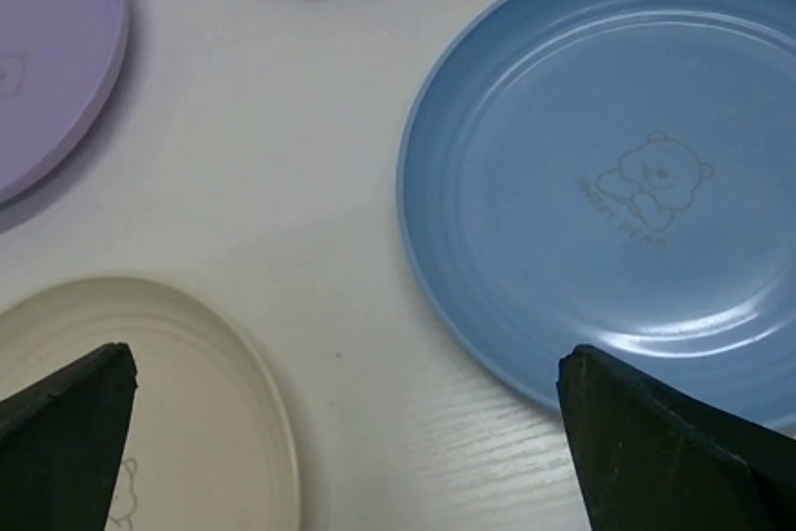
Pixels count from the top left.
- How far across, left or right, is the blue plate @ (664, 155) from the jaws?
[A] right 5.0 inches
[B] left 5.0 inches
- A
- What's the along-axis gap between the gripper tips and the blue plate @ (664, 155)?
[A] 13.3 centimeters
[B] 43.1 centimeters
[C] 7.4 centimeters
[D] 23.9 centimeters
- A
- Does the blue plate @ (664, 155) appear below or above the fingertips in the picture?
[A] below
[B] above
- B
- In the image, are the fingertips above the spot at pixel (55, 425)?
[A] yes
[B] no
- A
